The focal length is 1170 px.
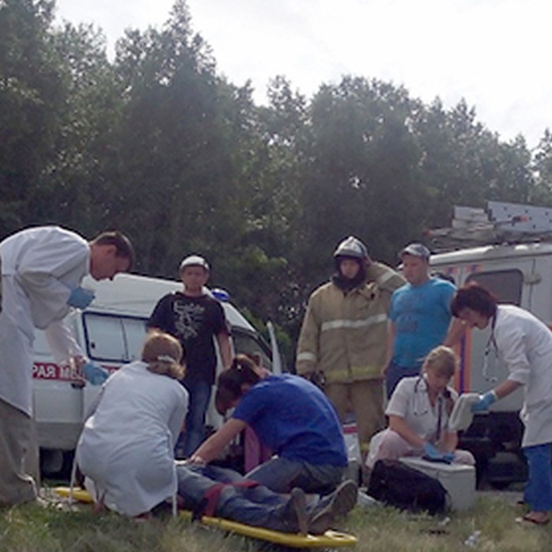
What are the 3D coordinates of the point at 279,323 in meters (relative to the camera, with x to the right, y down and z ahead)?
(0.09, 1.23, 30.42)

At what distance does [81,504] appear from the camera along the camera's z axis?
6237 mm

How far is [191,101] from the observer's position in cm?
2694

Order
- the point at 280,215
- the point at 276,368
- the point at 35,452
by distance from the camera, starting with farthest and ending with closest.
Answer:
the point at 280,215, the point at 276,368, the point at 35,452

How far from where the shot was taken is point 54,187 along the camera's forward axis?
82.8 feet

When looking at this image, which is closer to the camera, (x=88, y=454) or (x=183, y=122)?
(x=88, y=454)

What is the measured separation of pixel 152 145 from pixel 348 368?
18.9 m

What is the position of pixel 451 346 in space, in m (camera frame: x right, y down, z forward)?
(1.24, 0.50, 8.23)

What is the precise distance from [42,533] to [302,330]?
400cm

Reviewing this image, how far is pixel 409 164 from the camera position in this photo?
3205 centimetres

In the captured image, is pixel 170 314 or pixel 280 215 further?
pixel 280 215

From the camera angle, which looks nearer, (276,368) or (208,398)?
(208,398)

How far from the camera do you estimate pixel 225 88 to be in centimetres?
2980

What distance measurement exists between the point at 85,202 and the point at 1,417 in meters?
20.1

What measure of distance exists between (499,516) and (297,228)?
24.3 metres

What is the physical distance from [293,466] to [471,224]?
636 cm

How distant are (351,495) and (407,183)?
88.0 feet

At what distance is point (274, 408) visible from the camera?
253 inches

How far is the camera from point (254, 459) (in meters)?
7.39

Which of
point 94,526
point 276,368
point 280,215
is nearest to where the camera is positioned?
point 94,526

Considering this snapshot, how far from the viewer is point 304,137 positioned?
33.1 m

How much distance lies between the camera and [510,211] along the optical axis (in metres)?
12.0

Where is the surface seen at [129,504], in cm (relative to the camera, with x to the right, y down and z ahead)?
(-71, 111, 566)
